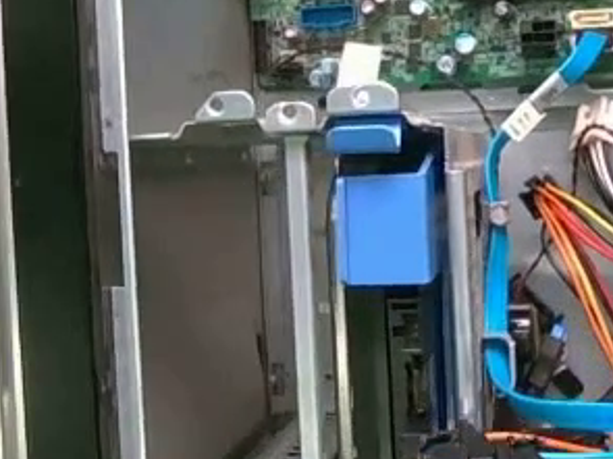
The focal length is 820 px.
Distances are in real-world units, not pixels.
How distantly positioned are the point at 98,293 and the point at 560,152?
20.0 centimetres

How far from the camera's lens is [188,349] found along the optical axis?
287 mm

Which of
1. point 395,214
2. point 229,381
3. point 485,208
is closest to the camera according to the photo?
point 395,214

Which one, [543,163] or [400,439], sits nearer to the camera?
[400,439]

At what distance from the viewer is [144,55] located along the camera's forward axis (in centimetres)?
26.9

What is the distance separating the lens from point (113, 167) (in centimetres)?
20.5

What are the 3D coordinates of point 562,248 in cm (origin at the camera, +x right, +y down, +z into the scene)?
(8.4, 0.6, 26.5)

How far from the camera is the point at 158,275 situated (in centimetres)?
26.9

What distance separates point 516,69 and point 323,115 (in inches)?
5.70

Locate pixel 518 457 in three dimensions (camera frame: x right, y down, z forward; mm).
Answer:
(40, 43, 155)

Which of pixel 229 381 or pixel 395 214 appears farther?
pixel 229 381

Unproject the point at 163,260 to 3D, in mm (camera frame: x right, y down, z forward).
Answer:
(-45, 9, 273)

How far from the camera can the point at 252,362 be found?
1.137ft

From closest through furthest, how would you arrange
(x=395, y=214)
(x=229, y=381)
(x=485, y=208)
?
(x=395, y=214) < (x=485, y=208) < (x=229, y=381)

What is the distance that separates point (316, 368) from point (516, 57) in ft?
0.55

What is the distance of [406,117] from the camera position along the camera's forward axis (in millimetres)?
192

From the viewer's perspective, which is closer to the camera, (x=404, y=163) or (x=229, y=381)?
(x=404, y=163)

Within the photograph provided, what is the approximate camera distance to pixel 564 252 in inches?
10.43

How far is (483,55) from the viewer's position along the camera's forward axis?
320 millimetres

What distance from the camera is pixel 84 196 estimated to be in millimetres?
199

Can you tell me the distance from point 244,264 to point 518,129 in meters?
0.13

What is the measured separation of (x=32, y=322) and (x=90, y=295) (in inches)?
0.63
